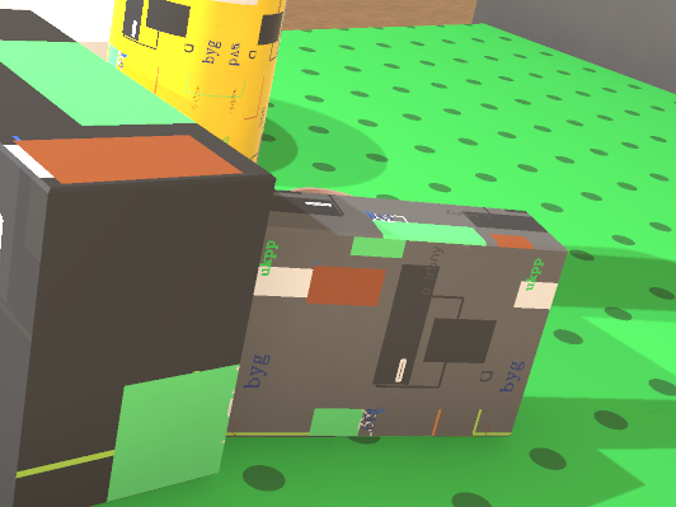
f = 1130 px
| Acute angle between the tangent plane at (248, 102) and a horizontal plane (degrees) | 90 deg |
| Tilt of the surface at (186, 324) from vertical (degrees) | 0 deg |
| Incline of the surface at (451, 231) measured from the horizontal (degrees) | 0 deg |
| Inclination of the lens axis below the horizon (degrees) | 23 deg |
